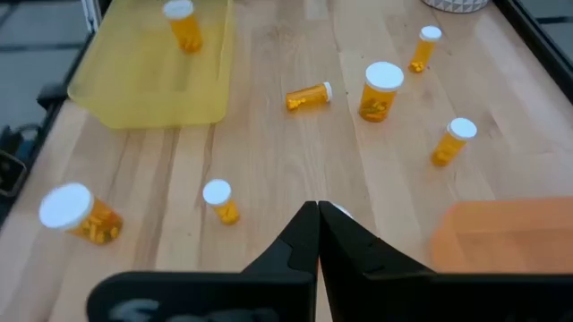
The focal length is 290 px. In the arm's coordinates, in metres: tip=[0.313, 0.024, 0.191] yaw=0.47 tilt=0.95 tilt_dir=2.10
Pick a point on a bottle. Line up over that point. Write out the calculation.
Bottle: at (385, 75)
Where the gripper would land: (313, 297)
Offset right in the image: about 0.093 m
Offset up in the image: about 0.229 m
Image right, in the arm's axes = (cos(yaw), sin(yaw)) = (cos(0.47), sin(0.47)) = (0.892, 0.453)
Image up, in the arm's axes = (-sin(yaw), cos(yaw)) = (-0.453, 0.892)
Move = offset right * image right + offset up * image up = 0.093 * (0.892, 0.453) + 0.229 * (-0.453, 0.892) = (-0.021, 0.246) m
Target = tip + move = (0.313, 0.024) + (-0.021, 0.246) = (0.292, 0.270) m
Distance to move = sqrt((-0.021)^2 + 0.246^2) = 0.247 m
Already lined up (within 0.02 m)? 0.247 >= 0.02, so no
